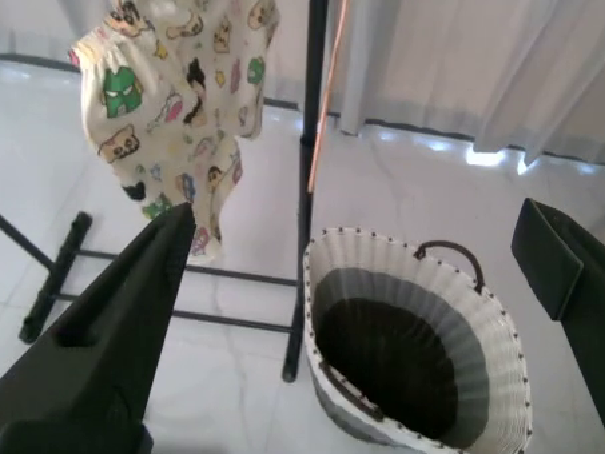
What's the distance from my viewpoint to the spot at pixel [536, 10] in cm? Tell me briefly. Estimated at 111.3 centimeters.
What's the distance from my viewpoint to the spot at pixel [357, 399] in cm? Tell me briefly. Estimated at 72.8 centimeters.
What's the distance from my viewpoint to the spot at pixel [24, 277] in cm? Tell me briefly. Estimated at 128.5 centimeters.
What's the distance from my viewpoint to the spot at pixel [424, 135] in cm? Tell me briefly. Estimated at 157.4 centimeters.
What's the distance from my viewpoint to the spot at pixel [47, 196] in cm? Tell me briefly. Estimated at 141.9 centimeters.
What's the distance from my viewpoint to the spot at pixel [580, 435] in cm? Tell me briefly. Estimated at 110.6 centimeters.
